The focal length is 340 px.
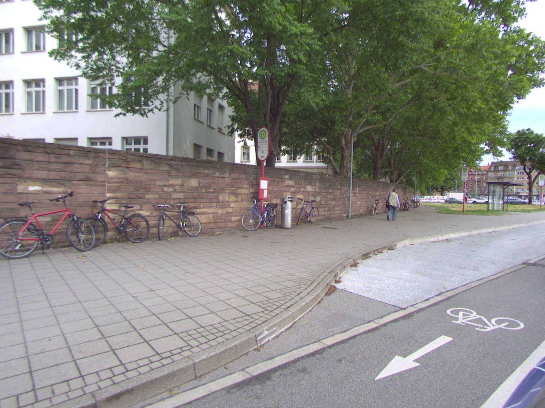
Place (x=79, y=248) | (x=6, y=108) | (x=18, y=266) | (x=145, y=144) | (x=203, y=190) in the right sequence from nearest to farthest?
(x=18, y=266) < (x=79, y=248) < (x=203, y=190) < (x=145, y=144) < (x=6, y=108)

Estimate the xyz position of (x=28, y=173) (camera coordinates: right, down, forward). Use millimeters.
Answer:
(-5086, -611, 7060)

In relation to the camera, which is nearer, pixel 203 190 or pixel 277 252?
pixel 277 252

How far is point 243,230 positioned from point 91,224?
4.97 m

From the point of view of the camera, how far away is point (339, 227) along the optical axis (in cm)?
1324

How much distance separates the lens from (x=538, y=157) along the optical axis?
47.6 meters

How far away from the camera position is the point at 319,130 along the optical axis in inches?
704

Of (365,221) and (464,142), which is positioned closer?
(365,221)

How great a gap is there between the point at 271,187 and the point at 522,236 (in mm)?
10556

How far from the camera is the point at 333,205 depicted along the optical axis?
17.1 metres

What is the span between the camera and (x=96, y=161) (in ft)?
26.5

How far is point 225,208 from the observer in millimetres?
11268

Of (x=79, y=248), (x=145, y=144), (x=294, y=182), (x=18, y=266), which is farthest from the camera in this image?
(x=145, y=144)

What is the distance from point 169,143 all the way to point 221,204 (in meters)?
9.03

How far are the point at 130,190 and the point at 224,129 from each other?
18.3 meters

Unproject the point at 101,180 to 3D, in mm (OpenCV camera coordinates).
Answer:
(-4132, -558, 8181)

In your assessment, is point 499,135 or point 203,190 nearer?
point 203,190

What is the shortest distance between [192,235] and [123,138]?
1241 cm

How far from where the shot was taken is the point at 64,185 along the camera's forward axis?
24.8 ft

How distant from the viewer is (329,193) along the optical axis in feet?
55.2

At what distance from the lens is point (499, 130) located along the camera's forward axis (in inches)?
1046

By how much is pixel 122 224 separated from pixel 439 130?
24.0 meters

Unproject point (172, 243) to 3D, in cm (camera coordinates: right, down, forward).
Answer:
(-252, 96, 853)
